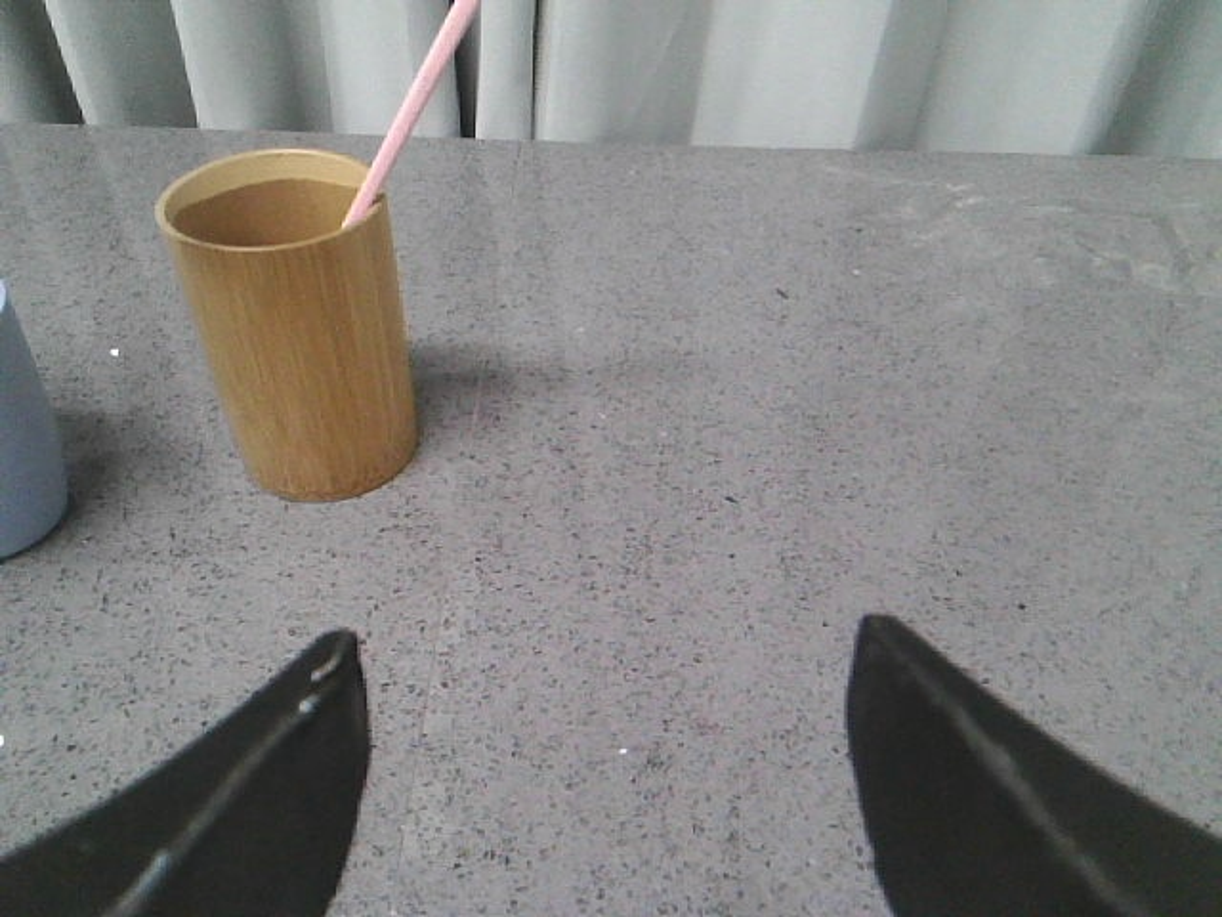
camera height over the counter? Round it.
30 cm.
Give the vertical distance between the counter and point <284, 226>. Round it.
10 cm.
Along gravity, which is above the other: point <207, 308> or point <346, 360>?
Point <207, 308>.
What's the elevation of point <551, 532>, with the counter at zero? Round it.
0 cm.
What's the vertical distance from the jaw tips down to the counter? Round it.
20 cm.
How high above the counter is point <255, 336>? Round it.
9 cm.
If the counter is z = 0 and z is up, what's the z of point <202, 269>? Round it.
12 cm.
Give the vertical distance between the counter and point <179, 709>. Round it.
0 cm.
